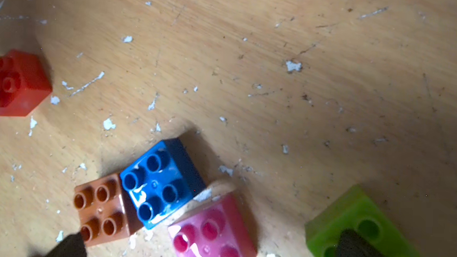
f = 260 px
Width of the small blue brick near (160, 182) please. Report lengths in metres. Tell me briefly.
About 0.037 m across.
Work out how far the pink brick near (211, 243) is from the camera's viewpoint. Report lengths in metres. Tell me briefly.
Its depth is about 0.122 m.
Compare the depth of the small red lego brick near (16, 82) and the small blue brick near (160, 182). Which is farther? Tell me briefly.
Looks like the small red lego brick.
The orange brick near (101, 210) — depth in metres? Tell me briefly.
It's about 0.144 m away.
